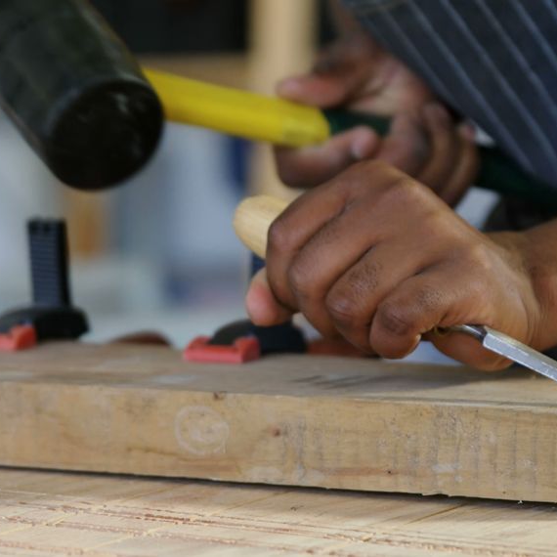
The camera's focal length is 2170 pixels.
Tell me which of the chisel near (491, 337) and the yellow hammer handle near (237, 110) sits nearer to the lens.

chisel

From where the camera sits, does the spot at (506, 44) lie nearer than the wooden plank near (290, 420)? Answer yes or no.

no

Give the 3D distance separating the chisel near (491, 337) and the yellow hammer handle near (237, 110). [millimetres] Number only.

294

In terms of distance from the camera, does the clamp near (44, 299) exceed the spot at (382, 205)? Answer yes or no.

yes

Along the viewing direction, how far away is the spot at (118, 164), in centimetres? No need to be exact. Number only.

110

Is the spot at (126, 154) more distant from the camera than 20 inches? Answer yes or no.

yes

